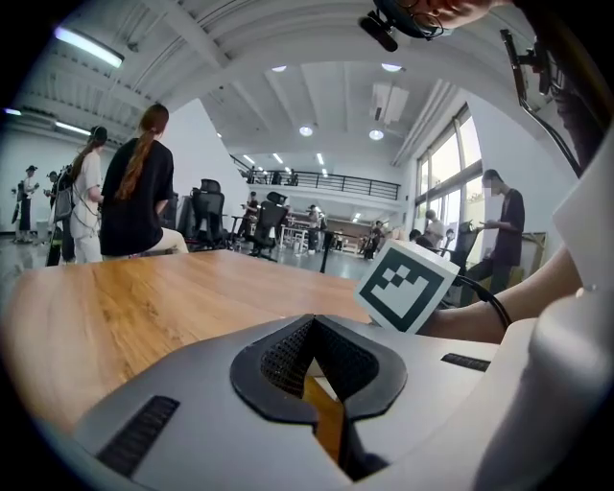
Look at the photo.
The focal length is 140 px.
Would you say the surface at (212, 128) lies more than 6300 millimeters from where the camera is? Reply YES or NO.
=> NO
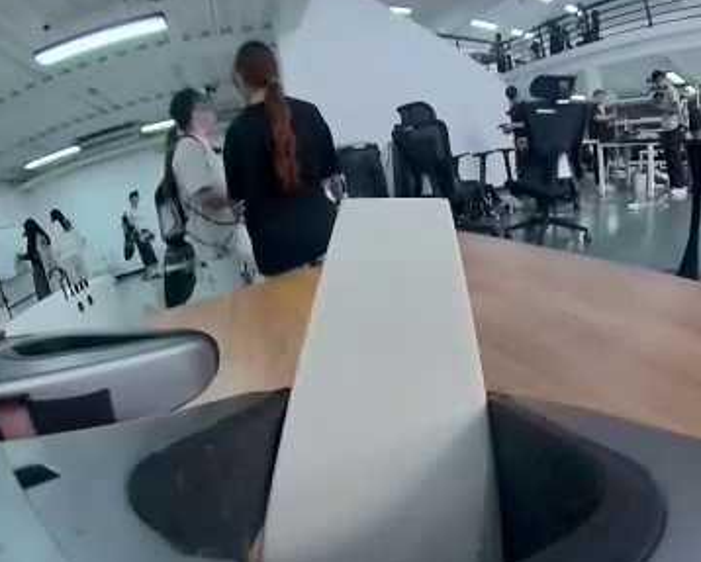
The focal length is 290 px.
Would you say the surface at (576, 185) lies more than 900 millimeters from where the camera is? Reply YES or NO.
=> YES
